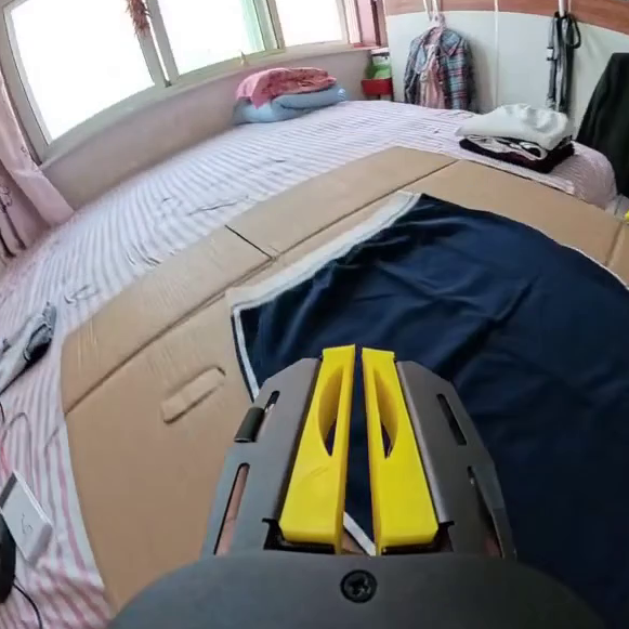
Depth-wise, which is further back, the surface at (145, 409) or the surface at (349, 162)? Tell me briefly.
The surface at (349, 162) is the more distant one.

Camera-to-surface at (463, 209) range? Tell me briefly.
68.4 cm from the camera.

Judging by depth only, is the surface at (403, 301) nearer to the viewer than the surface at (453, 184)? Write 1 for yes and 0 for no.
1

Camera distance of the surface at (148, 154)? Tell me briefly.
That's 227.2 cm.

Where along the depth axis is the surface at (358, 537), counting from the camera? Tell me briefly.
Close to 27.8 cm.

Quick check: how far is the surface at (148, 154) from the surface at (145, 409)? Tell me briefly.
Straight line: 262.1 cm.

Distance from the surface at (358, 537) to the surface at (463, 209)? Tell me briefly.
Estimated: 73.0 cm.

